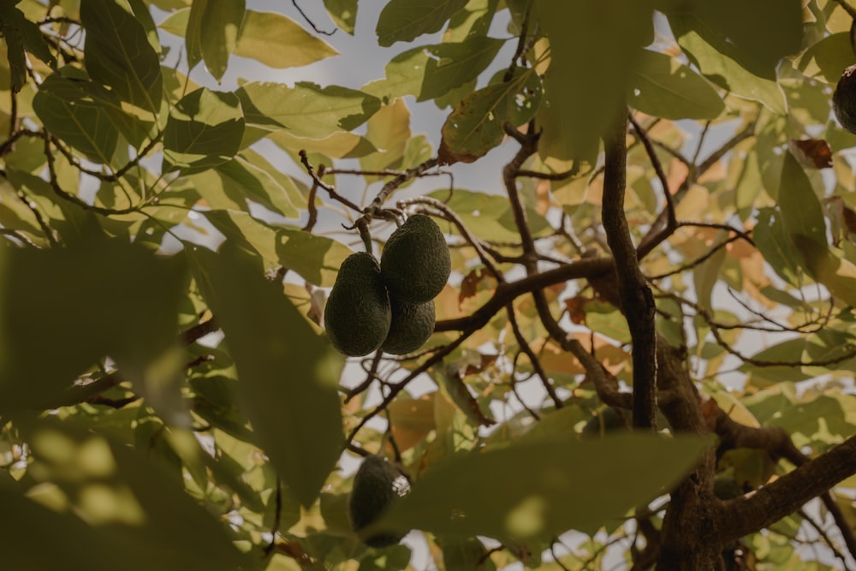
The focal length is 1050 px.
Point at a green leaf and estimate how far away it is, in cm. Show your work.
Location: (543, 485)
Endpoints: (382, 519), (700, 452)
Size in pixels = √((700 − 382)² + (519 − 452)²) = 325 px
True size ≈ 15.9 cm
Distance = focal length × true size / size in pixels = 1050 × 15.9 / 325 = 51.4 cm
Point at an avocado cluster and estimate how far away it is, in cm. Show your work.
Location: (389, 293)
Endpoints: (341, 351), (439, 228)
Size in pixels = √((439 − 341)² + (351 − 228)²) = 157 px
True size ≈ 15.4 cm
Distance = focal length × true size / size in pixels = 1050 × 15.4 / 157 = 103.0 cm
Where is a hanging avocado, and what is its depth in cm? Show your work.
Location: (376, 499)
Endpoints: (371, 546), (379, 456)
Size in pixels = √((379 − 371)² + (546 − 456)²) = 90 px
True size ≈ 10.3 cm
Distance = focal length × true size / size in pixels = 1050 × 10.3 / 90 = 120.2 cm
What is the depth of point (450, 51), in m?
1.128
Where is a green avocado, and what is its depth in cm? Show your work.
Location: (358, 307)
Endpoints: (354, 356), (361, 252)
Size in pixels = √((361 − 354)² + (356 − 252)²) = 104 px
True size ≈ 10.1 cm
Distance = focal length × true size / size in pixels = 1050 × 10.1 / 104 = 102.0 cm
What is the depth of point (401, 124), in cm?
139.7
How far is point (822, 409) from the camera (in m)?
1.411
